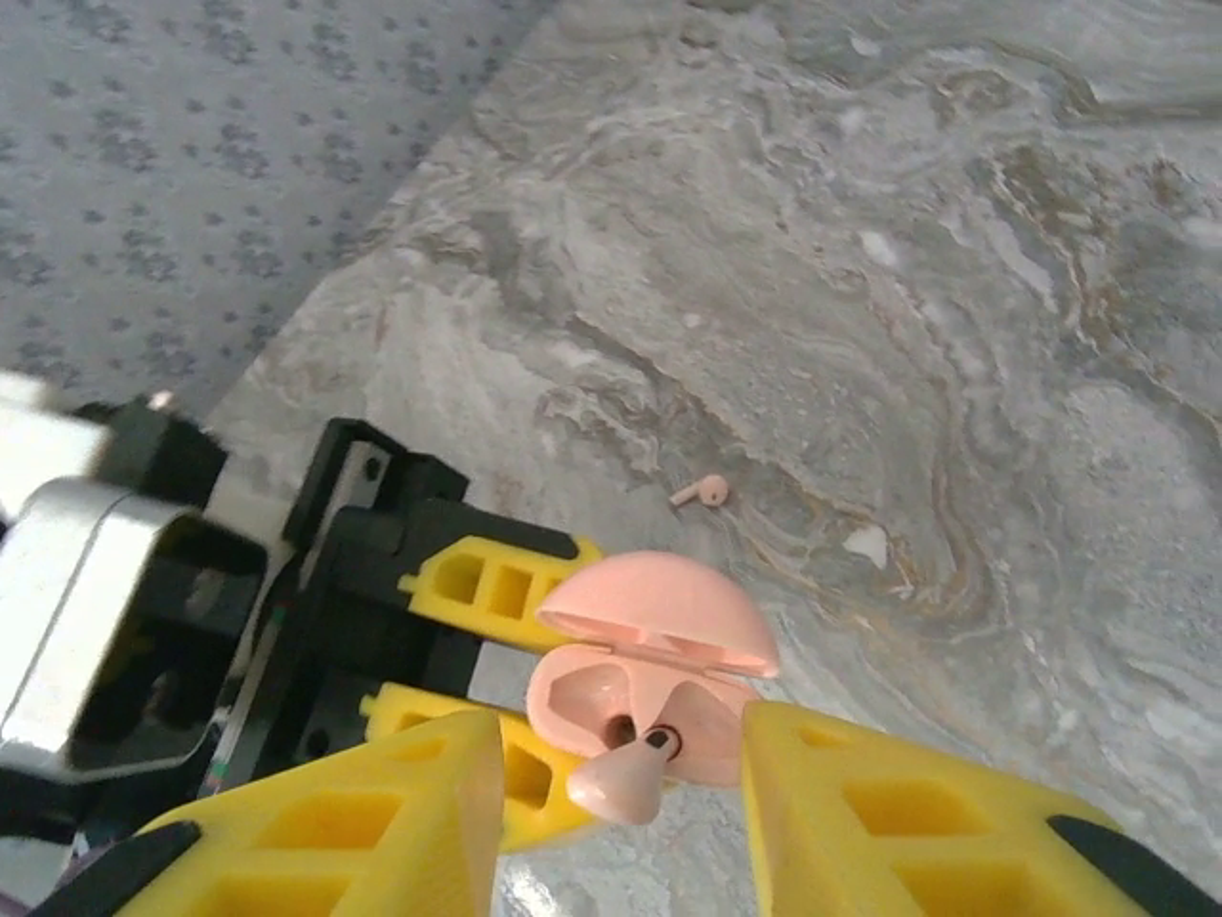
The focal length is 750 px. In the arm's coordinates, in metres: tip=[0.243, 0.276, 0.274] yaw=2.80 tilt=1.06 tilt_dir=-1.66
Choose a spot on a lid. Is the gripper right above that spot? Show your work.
Lid: pixel (659, 602)
Going straight down, the gripper lands at: (888, 867)
Offset right in the image: about -0.006 m
Offset up in the image: about 0.031 m
Image right, in the arm's axes = (cos(yaw), sin(yaw)) = (cos(2.80), sin(2.80)) = (-0.942, 0.335)
Image up, in the arm's axes = (-sin(yaw), cos(yaw)) = (-0.335, -0.942)
Move = offset right * image right + offset up * image up = -0.006 * (-0.942, 0.335) + 0.031 * (-0.335, -0.942) = (-0.005, -0.031) m
Target = tip + move = (0.243, 0.276) + (-0.005, -0.031) = (0.238, 0.245) m
Distance to move = sqrt((-0.005)^2 + (-0.031)^2) = 0.031 m
Lined up (within 0.02 m)? 0.031 >= 0.02, so no
